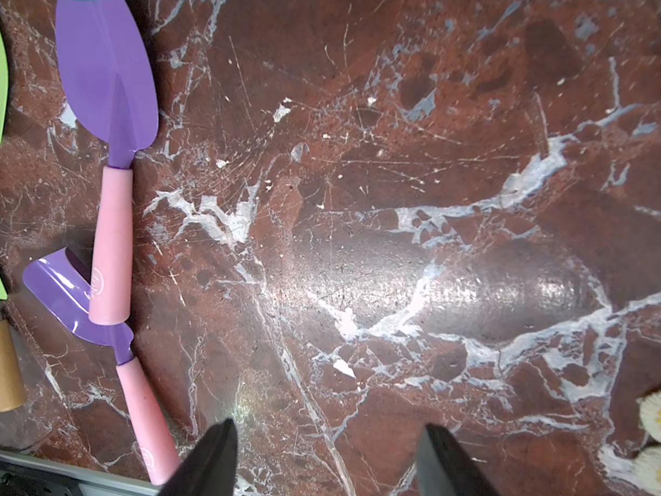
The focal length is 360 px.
Input: how far is the purple shovel at (101, 51) away from the gripper tips
Output: I estimate 234 millimeters.
